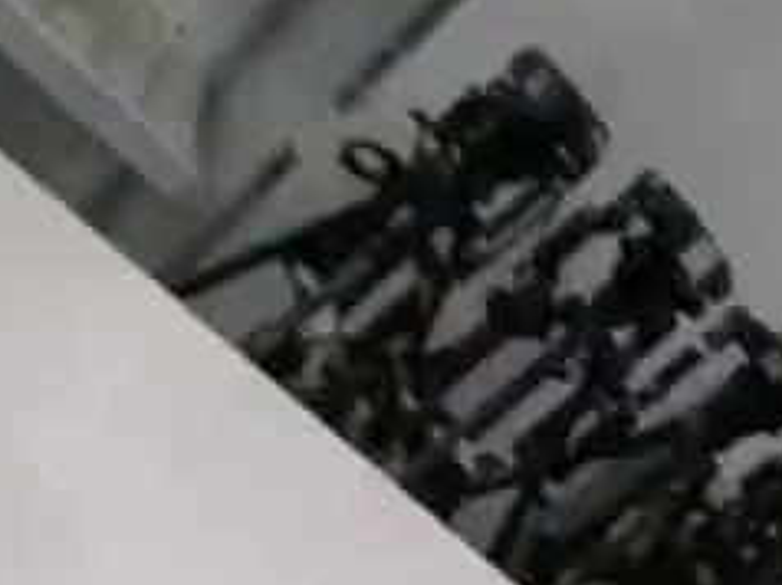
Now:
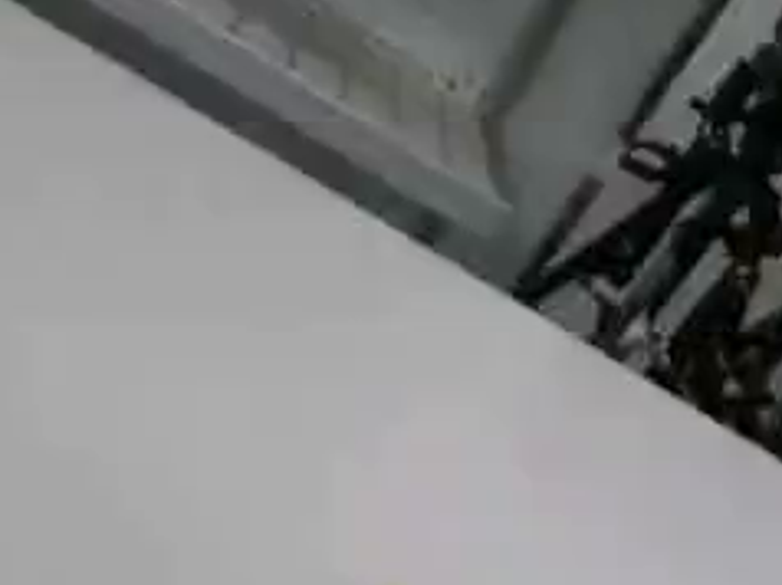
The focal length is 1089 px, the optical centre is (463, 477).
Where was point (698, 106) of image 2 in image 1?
[419, 119]
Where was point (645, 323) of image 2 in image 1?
[333, 318]
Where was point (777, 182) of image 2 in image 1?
[480, 210]
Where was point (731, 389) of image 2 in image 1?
[405, 403]
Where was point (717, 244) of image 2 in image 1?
[408, 259]
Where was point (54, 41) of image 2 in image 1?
out of view
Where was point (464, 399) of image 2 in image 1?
[11, 346]
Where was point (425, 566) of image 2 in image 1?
out of view
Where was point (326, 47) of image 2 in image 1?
out of view
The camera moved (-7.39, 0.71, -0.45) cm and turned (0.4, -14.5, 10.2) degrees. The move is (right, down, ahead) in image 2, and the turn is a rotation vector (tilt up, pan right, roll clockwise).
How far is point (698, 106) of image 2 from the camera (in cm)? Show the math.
Match in image 1: (419, 119)
Lens distortion: small
With the camera's turn undone = (419, 119) rotated by (-0.4, 14.5, -10.2) degrees = (633, 111)
Shift in x = 633 − 698 = -65 px
Pixels from centre = 633 − 463 = 170 px
Depth = (focal length × move right − pixels from centre × move ahead) ÷ shift = (1089 × (-7.39) − 170 × (-0.45)) ÷ (-65) = (-8047.71 − (-76.5)) ÷ (-65) = -7971.21 ÷ (-65) = 122.6 cm
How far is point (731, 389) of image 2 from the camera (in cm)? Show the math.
Match in image 1: (405, 403)
Lens distortion: small
With the camera's turn undone = (405, 403) rotated by (-0.4, 14.5, -10.2) degrees = (670, 396)
Shift in x = 670 − 731 = -61 px
Pixels from centre = 670 − 463 = 207 px
Depth = (focal length × move right − pixels from centre × move ahead) ÷ shift = (1089 × (-7.39) − 207 × (-0.45)) ÷ (-61) = (-8047.71 − (-93.15)) ÷ (-61) = -7954.56 ÷ (-61) = 130.4 cm
